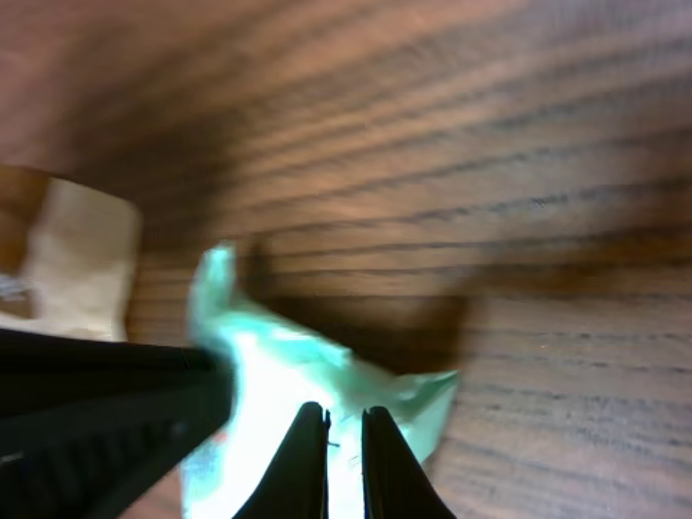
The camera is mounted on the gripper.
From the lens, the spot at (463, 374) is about 0.12 m away.
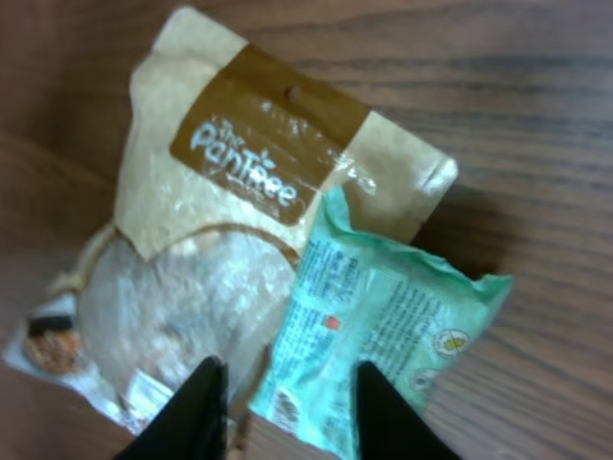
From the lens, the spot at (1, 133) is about 0.29 m away.
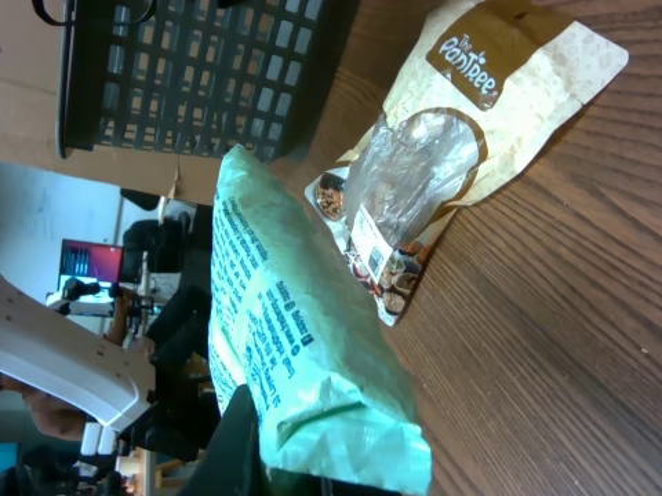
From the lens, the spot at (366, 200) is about 0.34 m away.
